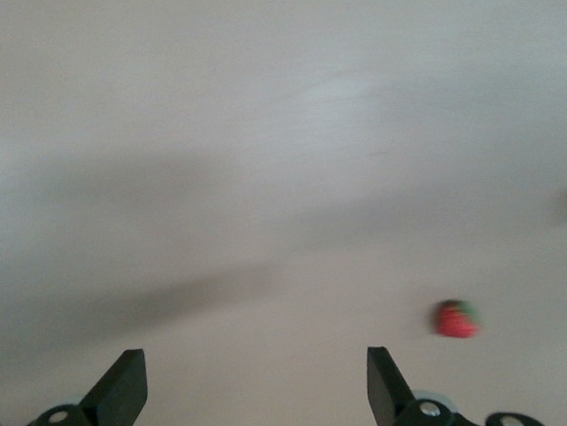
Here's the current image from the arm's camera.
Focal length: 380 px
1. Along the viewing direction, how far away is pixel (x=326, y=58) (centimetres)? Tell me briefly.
It's roughly 28 cm from the lens.
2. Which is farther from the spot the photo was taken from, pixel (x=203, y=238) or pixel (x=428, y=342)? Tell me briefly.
That would be pixel (x=428, y=342).
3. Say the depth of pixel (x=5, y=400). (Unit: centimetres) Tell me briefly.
It's about 28 cm away.
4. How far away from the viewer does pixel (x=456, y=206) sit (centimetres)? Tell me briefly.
33 cm, roughly.
